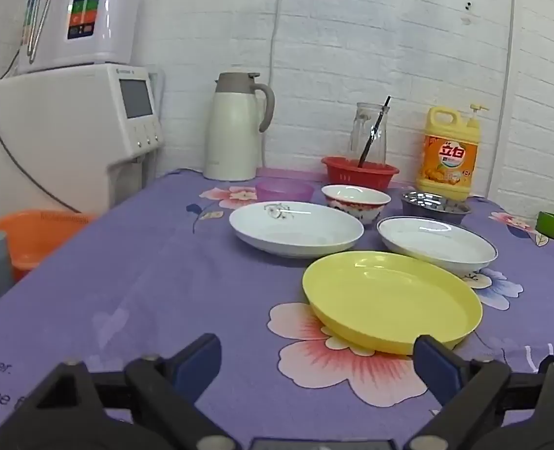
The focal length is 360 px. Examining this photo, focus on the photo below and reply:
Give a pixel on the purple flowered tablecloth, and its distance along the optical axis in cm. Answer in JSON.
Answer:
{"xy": [142, 278], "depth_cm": 36.6}

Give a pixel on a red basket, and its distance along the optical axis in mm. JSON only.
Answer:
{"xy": [359, 173], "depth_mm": 775}

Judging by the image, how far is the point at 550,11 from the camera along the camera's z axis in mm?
752

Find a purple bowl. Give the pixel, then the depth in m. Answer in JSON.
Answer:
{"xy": [284, 190], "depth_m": 0.591}

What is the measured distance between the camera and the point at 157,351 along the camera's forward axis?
0.26 meters

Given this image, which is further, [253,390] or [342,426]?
[253,390]

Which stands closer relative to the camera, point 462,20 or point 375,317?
point 375,317

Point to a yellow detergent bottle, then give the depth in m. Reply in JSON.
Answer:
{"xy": [448, 155], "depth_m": 0.824}

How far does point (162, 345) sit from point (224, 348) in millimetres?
50

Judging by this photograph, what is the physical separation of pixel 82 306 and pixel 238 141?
58.8 centimetres

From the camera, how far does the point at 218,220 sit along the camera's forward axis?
1.833ft

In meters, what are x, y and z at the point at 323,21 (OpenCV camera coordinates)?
(0.105, -0.537, 0.845)

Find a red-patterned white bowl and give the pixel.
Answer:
[355, 203]

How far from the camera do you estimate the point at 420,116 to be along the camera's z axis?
0.91 metres

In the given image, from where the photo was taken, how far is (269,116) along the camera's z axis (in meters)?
0.81

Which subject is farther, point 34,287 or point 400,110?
point 400,110

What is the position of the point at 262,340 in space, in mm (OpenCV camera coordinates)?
(-13, 93, 285)

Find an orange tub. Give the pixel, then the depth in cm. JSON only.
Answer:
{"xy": [27, 241], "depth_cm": 75.1}

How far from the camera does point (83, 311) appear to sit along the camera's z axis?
29.7 cm

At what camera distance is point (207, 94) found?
919mm

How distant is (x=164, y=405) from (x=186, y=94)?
95.9 centimetres

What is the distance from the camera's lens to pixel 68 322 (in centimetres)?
27.7

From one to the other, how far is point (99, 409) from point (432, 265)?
0.39 m
